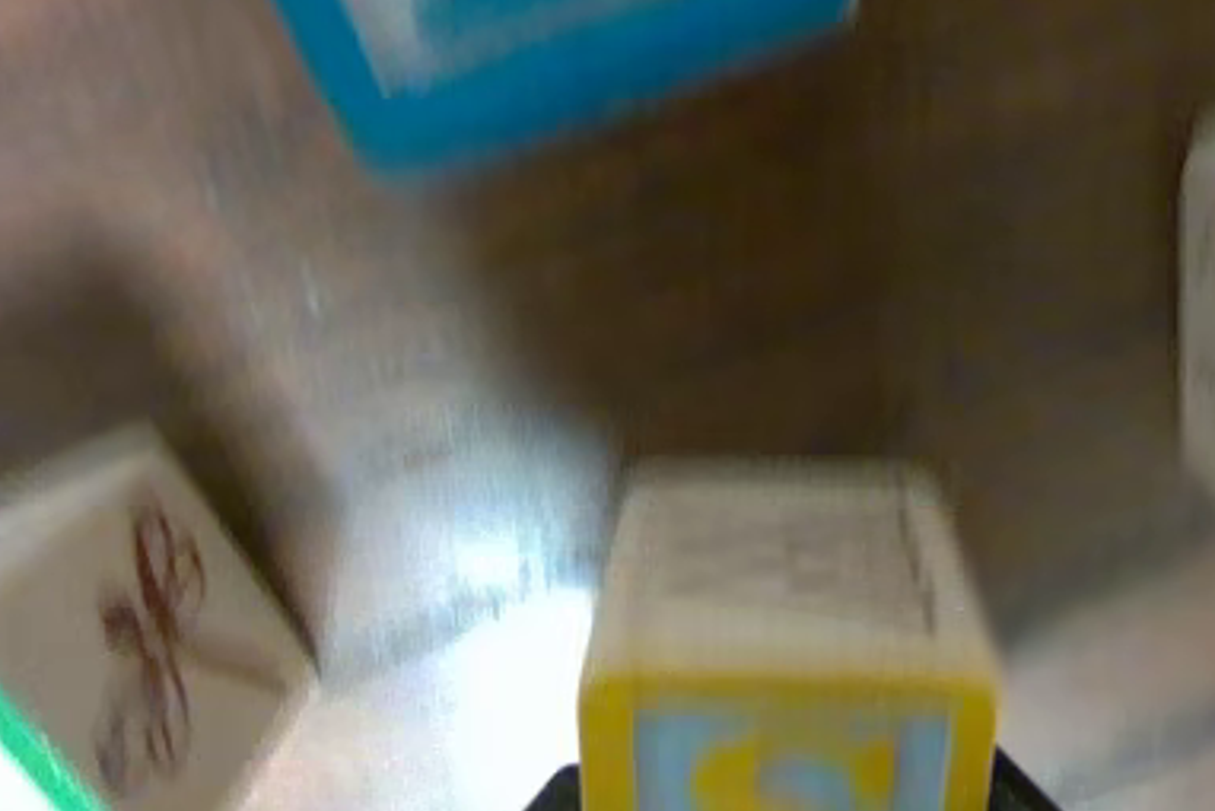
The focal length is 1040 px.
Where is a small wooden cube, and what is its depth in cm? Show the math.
Pixel: (784, 704)
Edge pixels: (580, 721), (993, 721)
Apparent size = 993 − 580 = 413 px
Actual size ≈ 3.0 cm
Depth = focal length × actual size / apparent size = 1040 × 3.0 / 413 = 7.6 cm
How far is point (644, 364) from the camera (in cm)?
9.4
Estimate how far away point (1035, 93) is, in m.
0.084
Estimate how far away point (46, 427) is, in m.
0.097
